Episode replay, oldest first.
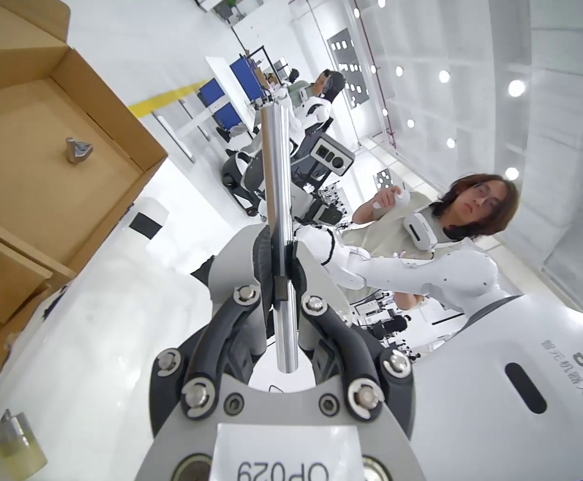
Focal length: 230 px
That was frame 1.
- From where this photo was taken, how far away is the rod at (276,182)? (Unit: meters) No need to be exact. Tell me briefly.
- Roughly 0.1 m.
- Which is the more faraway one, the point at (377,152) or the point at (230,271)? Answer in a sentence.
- That's the point at (377,152).
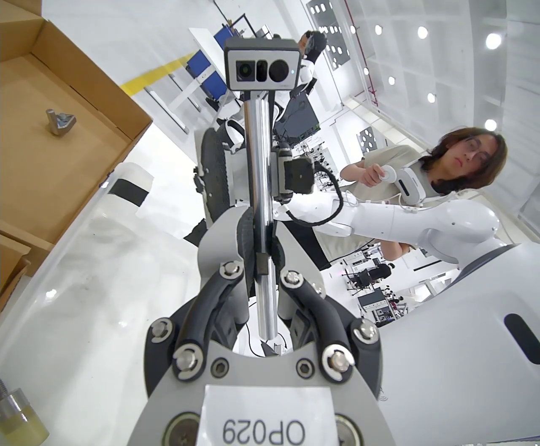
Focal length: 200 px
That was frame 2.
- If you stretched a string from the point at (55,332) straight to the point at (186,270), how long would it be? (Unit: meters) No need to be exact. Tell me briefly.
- Estimated: 0.2 m.
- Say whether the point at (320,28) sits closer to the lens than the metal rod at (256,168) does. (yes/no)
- no
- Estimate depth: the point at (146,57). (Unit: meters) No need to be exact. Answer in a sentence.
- It's roughly 1.9 m from the lens.
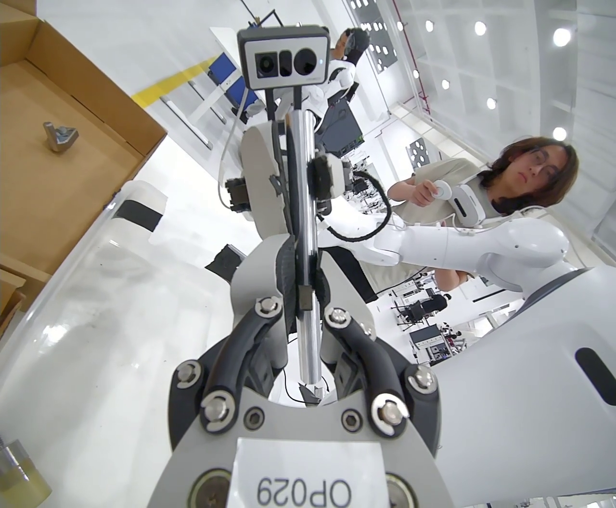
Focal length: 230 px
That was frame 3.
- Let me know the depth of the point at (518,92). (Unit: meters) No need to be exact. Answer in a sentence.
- I'd estimate 3.2 m.
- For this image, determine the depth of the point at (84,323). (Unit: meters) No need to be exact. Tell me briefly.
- About 0.2 m.
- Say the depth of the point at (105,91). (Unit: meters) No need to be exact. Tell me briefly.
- Close to 0.3 m.
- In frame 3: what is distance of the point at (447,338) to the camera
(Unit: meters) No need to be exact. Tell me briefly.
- Maybe 4.3 m.
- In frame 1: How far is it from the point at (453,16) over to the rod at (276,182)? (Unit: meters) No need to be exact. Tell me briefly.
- Around 4.9 m, point to point.
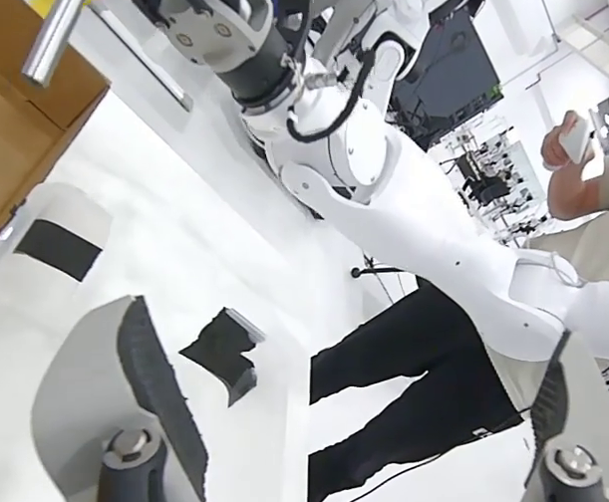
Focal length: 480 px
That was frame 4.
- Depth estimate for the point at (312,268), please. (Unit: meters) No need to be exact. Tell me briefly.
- Depth: 2.4 m.
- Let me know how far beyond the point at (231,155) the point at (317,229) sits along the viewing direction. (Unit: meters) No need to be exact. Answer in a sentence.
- I'd say 0.4 m.
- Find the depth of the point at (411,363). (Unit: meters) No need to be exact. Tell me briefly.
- About 1.1 m from the camera.
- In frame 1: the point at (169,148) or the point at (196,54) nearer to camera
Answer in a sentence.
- Pretty sure it's the point at (169,148).
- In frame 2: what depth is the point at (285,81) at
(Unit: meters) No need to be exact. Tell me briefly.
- About 0.2 m.
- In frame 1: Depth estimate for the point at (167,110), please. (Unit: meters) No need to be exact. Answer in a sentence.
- Its depth is about 2.0 m.
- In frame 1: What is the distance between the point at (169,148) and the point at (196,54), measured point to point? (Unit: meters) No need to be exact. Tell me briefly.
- Around 2.8 m.
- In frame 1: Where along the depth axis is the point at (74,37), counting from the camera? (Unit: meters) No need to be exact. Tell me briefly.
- Depth: 1.3 m.
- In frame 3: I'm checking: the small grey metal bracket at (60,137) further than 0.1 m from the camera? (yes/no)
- yes
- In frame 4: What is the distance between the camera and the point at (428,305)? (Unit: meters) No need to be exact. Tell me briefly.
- Estimated at 1.1 m.
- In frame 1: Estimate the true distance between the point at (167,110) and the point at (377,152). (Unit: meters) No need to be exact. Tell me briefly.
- approx 5.5 m
